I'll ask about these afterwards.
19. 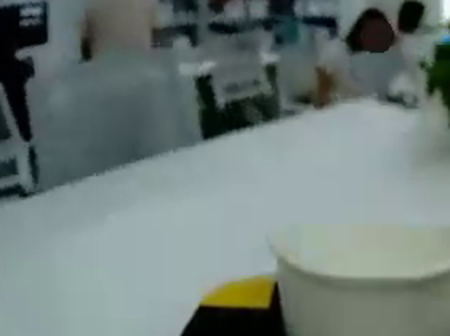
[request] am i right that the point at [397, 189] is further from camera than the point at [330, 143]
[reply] no
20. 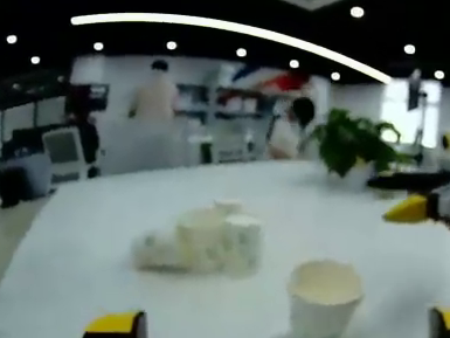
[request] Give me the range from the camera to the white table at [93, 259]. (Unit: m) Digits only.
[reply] 0.394
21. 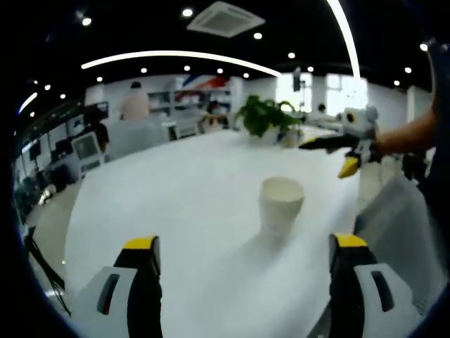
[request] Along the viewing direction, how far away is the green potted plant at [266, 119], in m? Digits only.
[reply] 0.784
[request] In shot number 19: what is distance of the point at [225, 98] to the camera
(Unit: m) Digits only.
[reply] 2.705
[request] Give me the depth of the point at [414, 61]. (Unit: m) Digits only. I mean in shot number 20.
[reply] 3.897
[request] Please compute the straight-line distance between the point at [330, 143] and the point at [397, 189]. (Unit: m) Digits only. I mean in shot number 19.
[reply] 0.278
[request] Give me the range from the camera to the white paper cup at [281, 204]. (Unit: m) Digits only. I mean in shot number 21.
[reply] 0.195
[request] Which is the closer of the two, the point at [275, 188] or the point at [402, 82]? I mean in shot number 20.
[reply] point at [275, 188]
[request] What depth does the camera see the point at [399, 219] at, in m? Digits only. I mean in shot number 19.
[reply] 0.442
